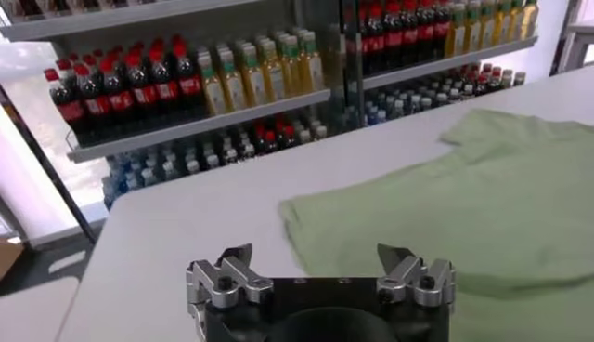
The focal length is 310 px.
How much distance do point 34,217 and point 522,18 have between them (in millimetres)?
2528

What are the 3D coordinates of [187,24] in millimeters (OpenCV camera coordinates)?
(-423, -585, 1180)

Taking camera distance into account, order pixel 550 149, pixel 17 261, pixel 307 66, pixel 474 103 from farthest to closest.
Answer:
pixel 17 261, pixel 307 66, pixel 474 103, pixel 550 149

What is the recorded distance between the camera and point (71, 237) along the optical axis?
1729 millimetres

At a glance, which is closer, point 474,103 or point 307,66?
point 474,103

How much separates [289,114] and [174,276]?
1027mm

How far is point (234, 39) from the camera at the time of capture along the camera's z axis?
1254 millimetres

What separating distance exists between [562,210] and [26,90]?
69.71 inches

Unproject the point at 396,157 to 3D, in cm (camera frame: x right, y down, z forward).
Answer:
(17.3, -3.2, 53.2)

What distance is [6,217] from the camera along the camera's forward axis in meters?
1.560

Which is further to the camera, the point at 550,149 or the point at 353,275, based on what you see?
the point at 550,149

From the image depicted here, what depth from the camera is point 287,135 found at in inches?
45.73

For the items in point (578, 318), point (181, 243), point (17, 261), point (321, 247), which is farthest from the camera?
point (17, 261)

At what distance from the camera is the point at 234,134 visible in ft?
4.166

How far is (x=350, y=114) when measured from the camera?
111.1 centimetres

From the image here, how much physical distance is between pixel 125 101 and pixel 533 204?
3.408ft

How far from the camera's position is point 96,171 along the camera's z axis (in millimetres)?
1497

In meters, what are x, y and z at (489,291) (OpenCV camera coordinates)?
(0.188, 0.112, 0.297)

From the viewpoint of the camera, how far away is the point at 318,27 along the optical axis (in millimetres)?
1055

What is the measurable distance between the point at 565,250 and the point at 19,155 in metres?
2.010

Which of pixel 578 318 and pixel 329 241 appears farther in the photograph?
pixel 329 241

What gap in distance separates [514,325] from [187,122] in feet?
3.250

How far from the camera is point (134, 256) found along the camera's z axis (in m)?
0.412
